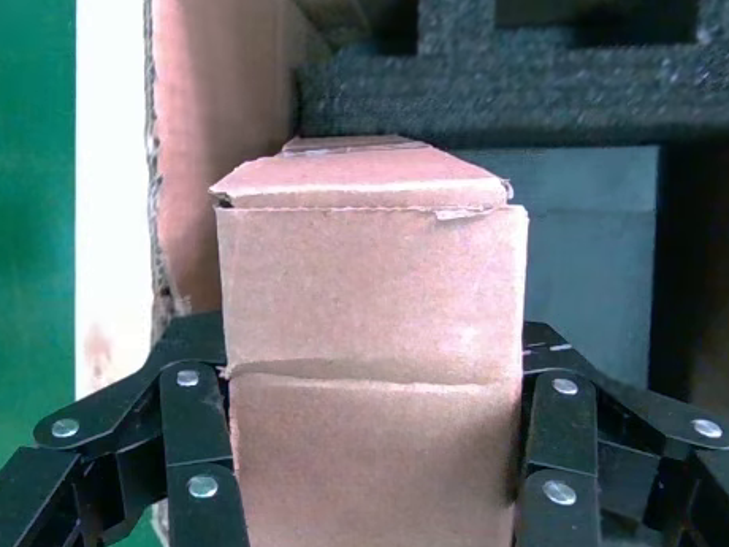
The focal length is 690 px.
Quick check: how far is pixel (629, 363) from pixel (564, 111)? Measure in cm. ~18.8 centimetres
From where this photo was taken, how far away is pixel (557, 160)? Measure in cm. ~41.6 centimetres
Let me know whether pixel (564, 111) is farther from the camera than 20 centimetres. yes
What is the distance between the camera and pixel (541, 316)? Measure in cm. ~45.1 centimetres
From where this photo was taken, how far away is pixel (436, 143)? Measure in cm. ~38.6 centimetres
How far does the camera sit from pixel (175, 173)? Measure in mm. ~237 millimetres
